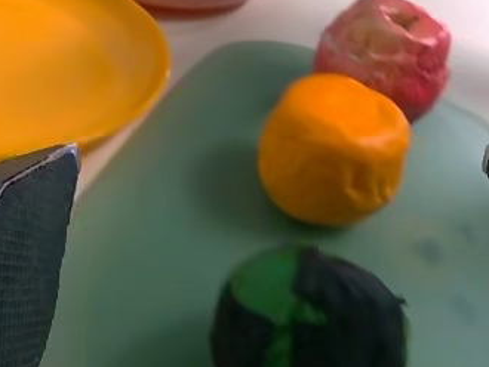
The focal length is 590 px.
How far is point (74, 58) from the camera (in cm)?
34.9
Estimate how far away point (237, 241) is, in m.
0.261
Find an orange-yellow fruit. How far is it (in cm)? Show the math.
Position in the image: (337, 141)
Edge pixels: (306, 220), (361, 84)
Size in the image = sqrt((361 - 306)**2 + (220 - 84)**2) = 147 px
Physical size ~ 6.7 cm
Depth = focal length * physical size / size in the image = 590 * 6.7 / 147 = 26.9 cm
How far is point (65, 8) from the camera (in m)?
0.388
